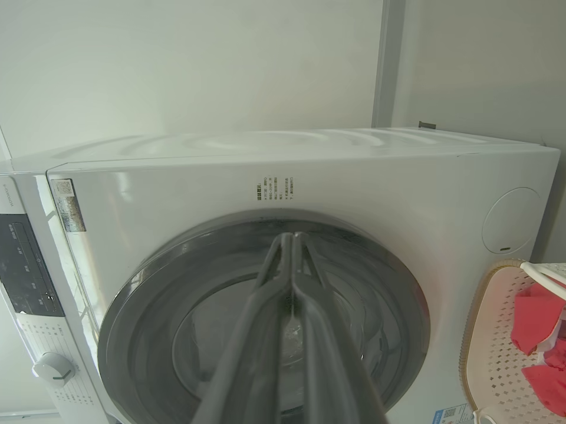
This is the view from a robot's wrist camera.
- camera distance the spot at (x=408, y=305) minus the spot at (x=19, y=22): -14.6 inches
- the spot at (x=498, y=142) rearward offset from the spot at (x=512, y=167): 3.1 inches
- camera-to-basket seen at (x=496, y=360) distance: 17.7 inches
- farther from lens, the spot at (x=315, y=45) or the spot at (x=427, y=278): The spot at (x=315, y=45)
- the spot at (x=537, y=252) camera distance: 18.1 inches
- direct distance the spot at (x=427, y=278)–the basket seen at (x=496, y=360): 8.0 inches
